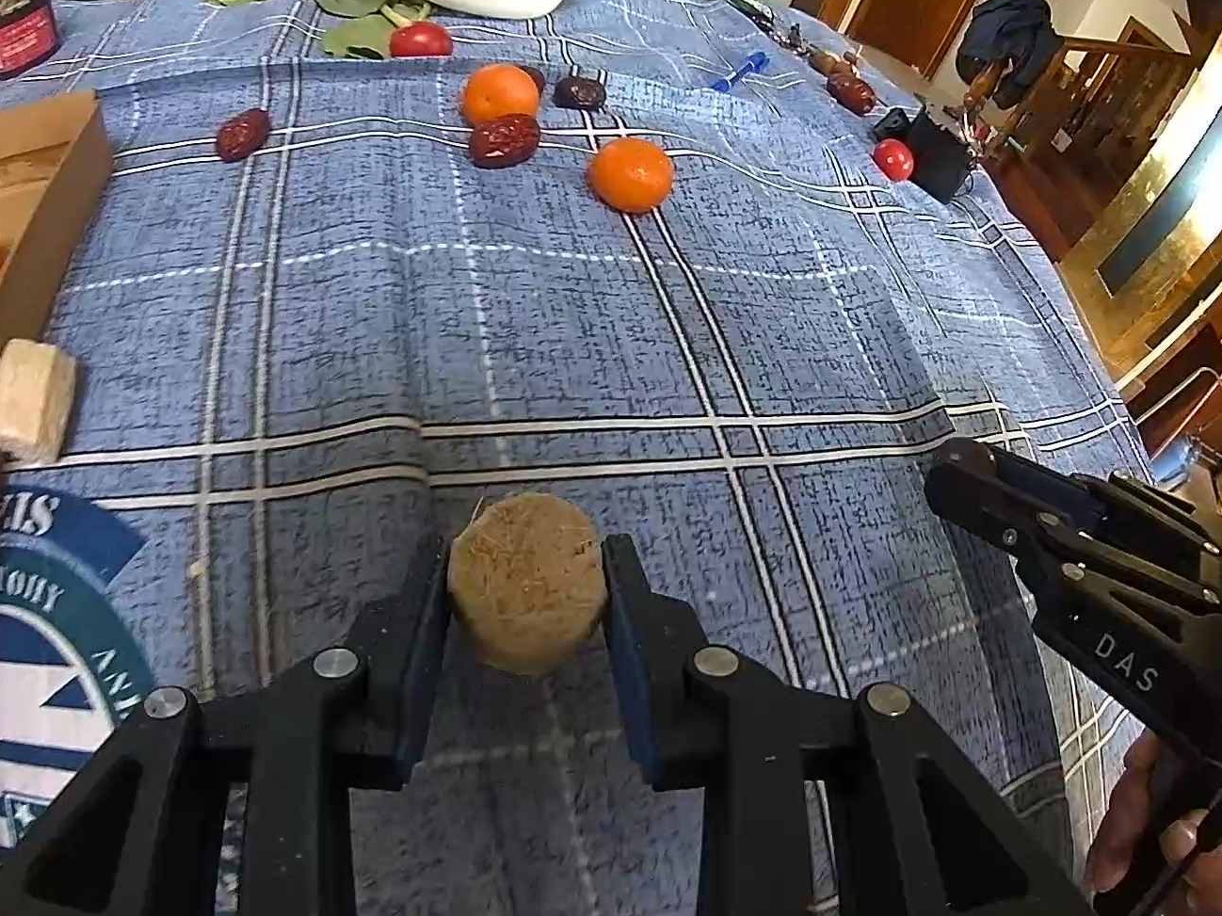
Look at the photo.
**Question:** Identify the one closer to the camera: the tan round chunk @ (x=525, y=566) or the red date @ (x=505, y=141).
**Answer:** The tan round chunk.

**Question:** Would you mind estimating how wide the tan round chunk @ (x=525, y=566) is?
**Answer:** Around 2.9cm.

